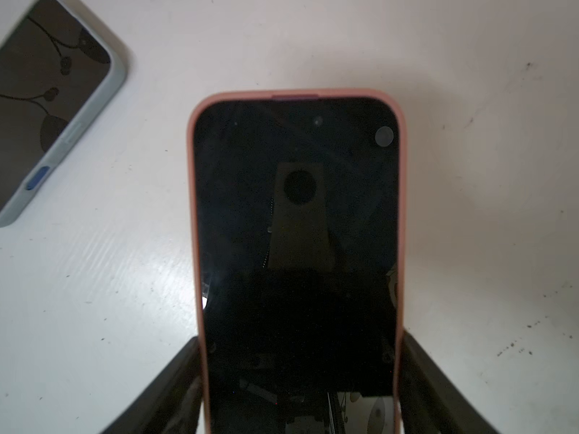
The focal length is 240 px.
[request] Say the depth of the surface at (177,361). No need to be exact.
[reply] 8cm.
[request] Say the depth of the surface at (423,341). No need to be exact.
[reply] 17cm.
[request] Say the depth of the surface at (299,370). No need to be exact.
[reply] 9cm.
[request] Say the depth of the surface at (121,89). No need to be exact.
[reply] 17cm.
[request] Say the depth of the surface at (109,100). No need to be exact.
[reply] 17cm.
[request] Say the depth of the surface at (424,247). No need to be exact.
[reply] 16cm.
